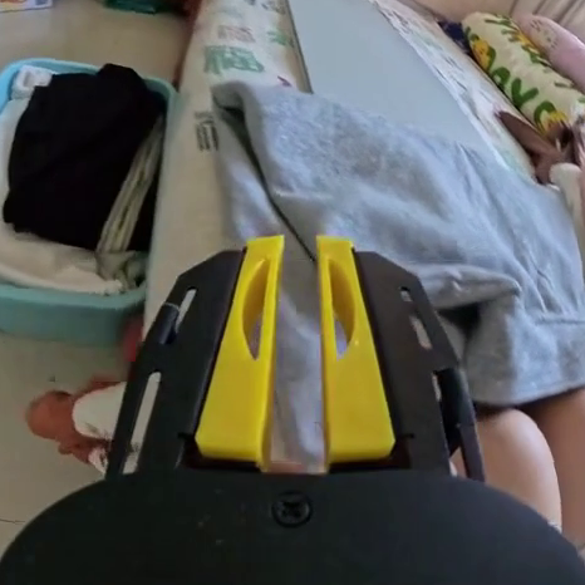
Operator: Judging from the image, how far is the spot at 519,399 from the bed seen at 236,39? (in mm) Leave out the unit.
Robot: 649
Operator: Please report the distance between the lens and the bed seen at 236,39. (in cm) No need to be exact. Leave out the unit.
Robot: 50
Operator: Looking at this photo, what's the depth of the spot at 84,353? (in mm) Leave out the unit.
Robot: 528
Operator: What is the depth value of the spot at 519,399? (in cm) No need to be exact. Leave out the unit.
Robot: 27
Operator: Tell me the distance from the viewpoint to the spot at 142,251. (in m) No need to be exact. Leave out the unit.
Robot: 0.51
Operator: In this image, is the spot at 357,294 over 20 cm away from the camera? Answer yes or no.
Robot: no
